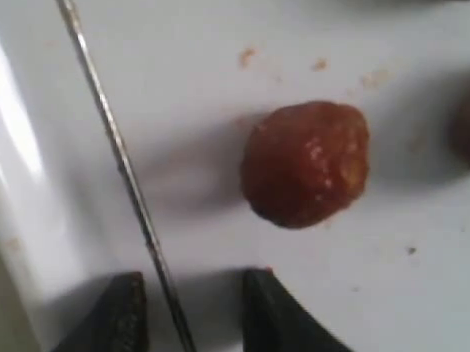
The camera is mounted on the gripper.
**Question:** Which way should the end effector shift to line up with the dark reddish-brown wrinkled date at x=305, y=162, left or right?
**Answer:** right

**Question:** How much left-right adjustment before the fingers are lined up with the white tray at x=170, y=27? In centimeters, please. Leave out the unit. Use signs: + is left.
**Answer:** 0.5

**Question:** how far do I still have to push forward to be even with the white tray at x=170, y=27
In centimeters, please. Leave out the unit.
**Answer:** 0.5

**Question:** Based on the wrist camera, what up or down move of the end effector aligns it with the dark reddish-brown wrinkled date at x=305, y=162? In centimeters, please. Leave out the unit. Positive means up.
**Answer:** 4.3

